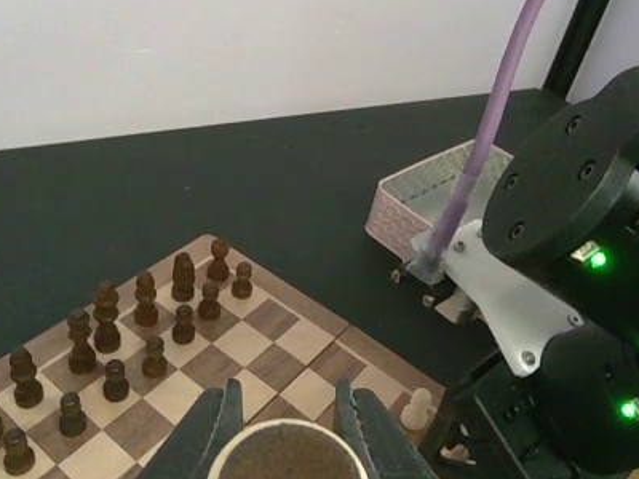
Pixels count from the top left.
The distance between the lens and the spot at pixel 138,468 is 34.9 centimetres.
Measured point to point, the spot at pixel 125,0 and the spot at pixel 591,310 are 54.4 centimetres apart.
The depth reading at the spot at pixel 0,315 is 44.1 centimetres.
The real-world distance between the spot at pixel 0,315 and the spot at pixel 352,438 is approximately 43.4 centimetres.
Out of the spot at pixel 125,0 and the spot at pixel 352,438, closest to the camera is the spot at pixel 352,438.
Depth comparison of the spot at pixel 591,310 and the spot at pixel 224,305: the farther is the spot at pixel 224,305.
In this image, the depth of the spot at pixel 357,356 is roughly 43.8 centimetres.
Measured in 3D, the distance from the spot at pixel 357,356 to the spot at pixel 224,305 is 10.1 centimetres.
